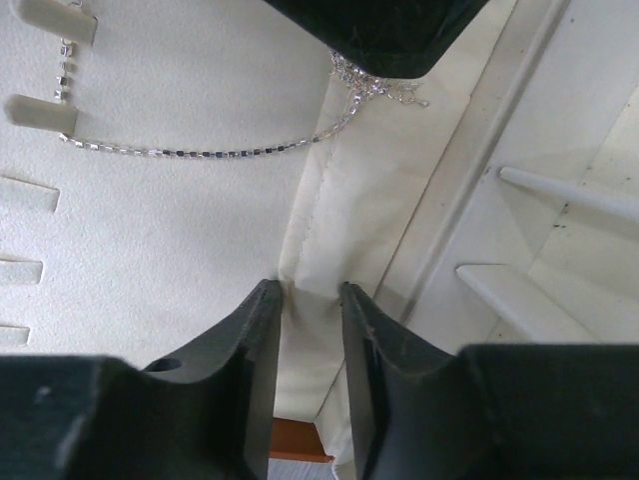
Q: Estimate depth: the point at 362,109.
A: approx. 12.5 cm
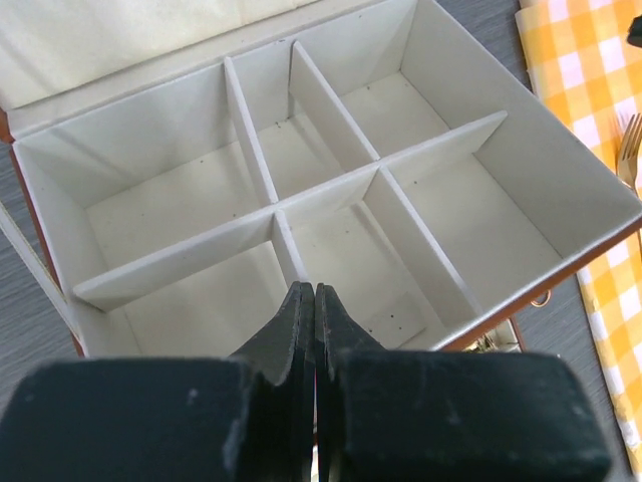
Q: Estimate depth: the point at 85,209.
A: approx. 21.9 cm
